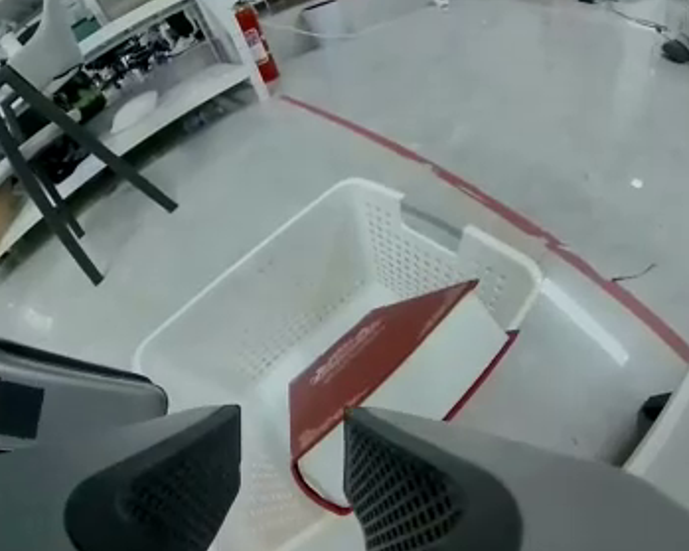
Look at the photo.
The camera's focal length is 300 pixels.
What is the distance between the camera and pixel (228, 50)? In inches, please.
51.5 inches.
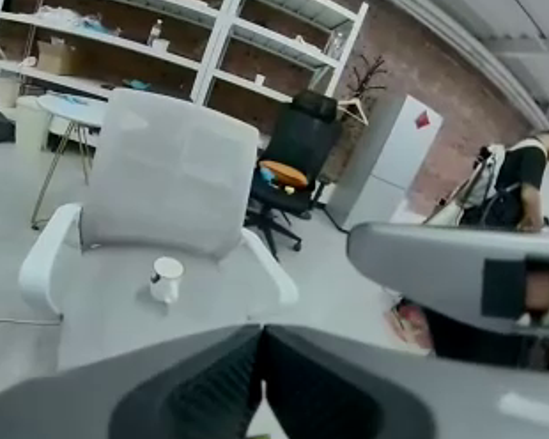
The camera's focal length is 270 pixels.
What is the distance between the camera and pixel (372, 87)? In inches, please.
90.2 inches.
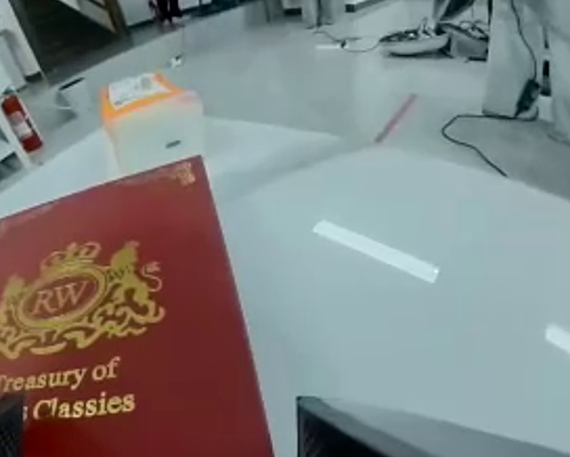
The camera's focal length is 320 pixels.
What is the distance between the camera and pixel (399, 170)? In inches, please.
10.5 inches.
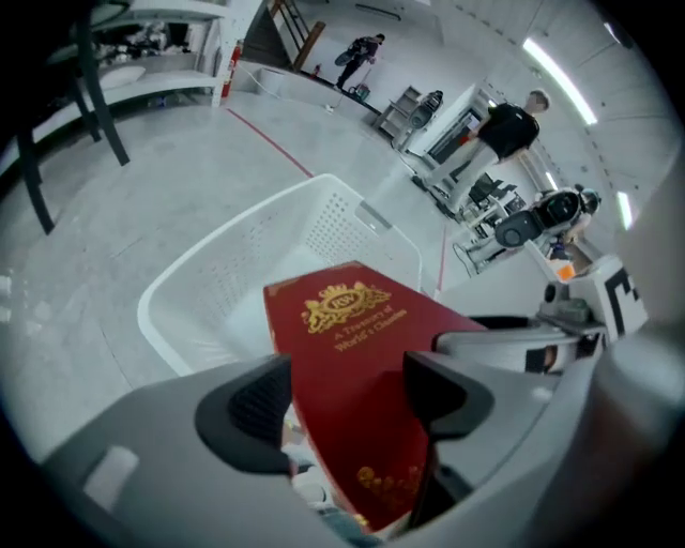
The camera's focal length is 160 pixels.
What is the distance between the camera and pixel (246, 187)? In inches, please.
16.7 inches.
